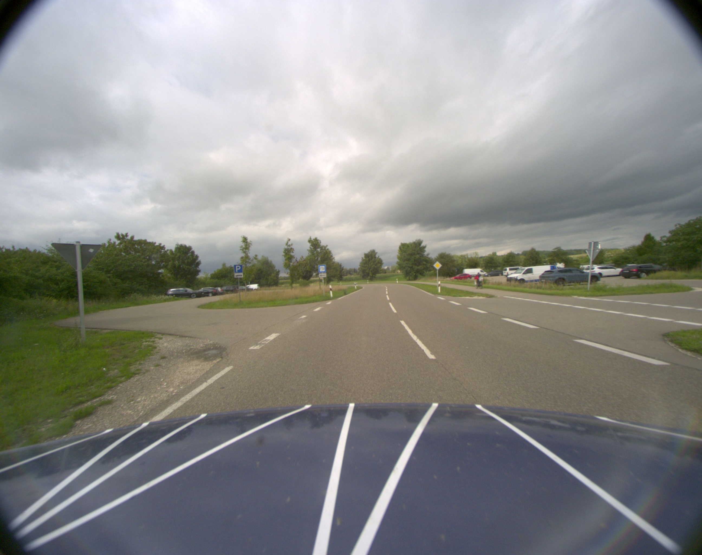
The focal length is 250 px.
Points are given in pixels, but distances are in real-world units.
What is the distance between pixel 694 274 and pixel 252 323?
122ft

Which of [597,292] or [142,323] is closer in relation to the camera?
[142,323]

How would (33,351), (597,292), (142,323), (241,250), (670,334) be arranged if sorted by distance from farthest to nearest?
(241,250) → (597,292) → (142,323) → (33,351) → (670,334)

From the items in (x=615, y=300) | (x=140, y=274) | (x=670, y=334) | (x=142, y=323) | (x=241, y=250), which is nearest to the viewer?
(x=670, y=334)

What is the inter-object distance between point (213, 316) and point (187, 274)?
4645 centimetres

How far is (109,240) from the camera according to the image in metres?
35.5

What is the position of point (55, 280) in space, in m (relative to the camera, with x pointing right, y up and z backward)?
(-23.59, 0.00, -19.59)

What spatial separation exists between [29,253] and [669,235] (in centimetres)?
6267

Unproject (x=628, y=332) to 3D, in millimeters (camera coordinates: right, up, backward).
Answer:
(7467, -1413, -6663)

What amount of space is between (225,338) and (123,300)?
2909 cm

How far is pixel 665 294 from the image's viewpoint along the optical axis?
1368 centimetres

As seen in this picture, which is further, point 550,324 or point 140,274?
point 140,274

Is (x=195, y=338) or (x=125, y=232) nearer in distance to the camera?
(x=195, y=338)

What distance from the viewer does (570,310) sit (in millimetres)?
10500

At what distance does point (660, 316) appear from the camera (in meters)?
8.53

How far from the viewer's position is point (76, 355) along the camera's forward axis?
231 inches

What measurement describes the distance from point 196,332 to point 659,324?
1455cm

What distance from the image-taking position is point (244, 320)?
1051 centimetres

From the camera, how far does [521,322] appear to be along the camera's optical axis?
8475 mm

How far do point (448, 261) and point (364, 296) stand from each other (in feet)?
202

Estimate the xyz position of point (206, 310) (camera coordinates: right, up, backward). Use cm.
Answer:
(-949, -200, -1605)

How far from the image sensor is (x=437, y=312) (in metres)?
11.1

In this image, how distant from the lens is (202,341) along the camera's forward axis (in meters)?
6.95
